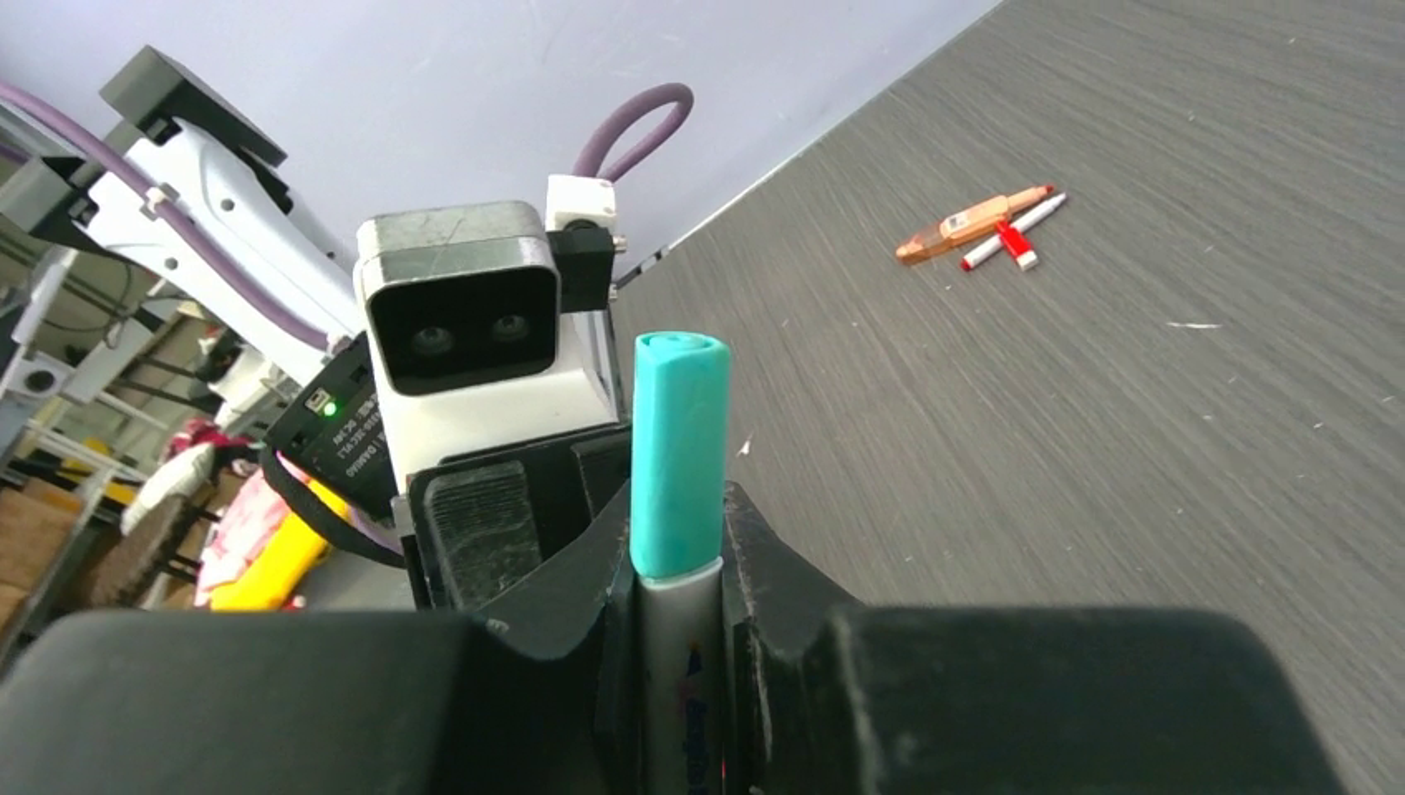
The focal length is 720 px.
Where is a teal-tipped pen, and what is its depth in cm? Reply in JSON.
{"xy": [680, 360], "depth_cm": 8.6}
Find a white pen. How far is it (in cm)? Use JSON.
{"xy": [1041, 211], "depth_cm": 49.5}
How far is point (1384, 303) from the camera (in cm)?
34.1
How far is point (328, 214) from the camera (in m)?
0.78
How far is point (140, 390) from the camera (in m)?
4.54
